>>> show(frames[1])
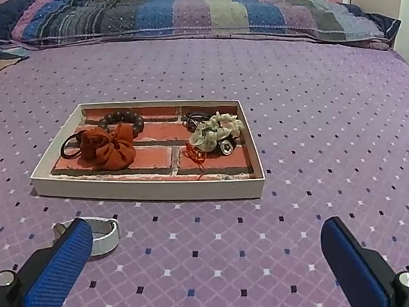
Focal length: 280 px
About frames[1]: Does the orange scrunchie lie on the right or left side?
left
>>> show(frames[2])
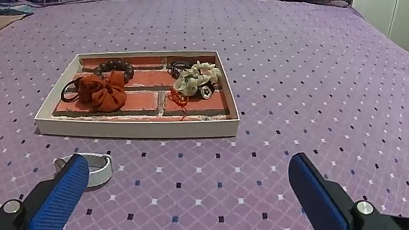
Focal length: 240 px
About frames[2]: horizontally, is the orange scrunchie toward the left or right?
left
